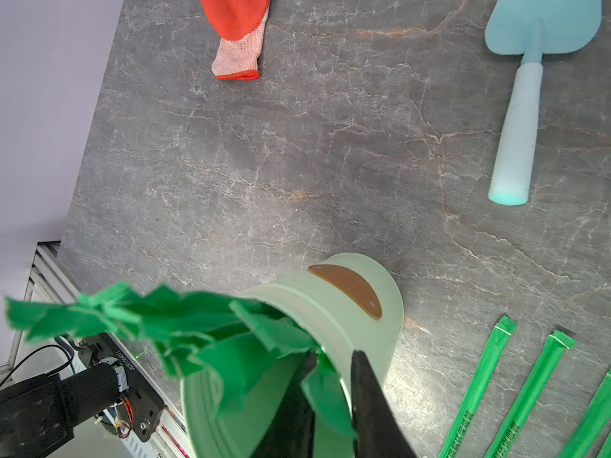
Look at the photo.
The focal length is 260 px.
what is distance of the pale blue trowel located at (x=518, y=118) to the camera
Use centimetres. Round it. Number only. 18
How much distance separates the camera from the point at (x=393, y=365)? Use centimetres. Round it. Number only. 25
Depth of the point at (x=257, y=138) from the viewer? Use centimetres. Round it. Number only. 31
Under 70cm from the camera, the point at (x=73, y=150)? Yes.
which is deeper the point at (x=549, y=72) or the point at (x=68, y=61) point at (x=68, y=61)
